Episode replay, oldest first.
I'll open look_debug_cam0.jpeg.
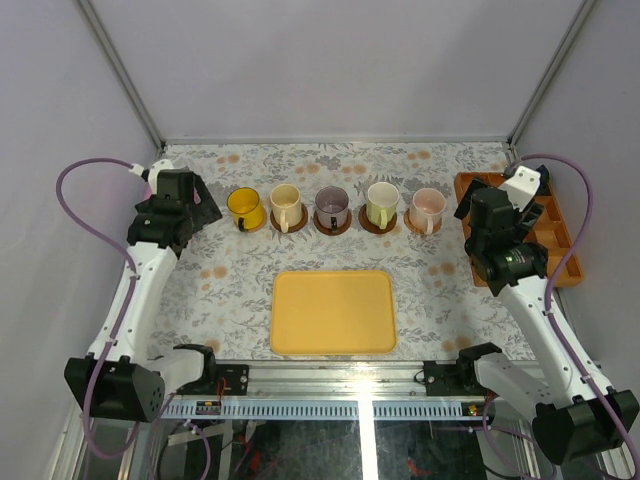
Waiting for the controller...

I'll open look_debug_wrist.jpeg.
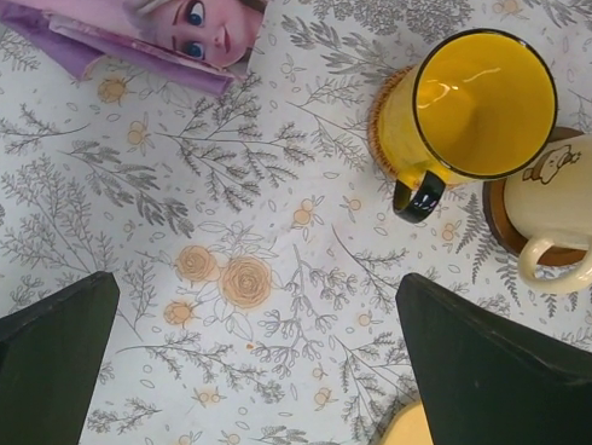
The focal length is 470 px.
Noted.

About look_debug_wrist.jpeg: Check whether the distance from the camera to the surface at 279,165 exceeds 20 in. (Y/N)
N.
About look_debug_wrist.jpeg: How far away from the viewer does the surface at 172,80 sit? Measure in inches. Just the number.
13.2
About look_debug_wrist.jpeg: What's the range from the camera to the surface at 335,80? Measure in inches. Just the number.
14.2
